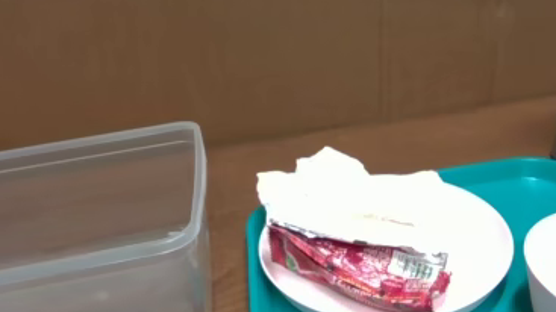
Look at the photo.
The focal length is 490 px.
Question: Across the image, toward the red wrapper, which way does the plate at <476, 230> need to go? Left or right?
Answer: left

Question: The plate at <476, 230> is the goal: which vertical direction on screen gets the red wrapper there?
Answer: up

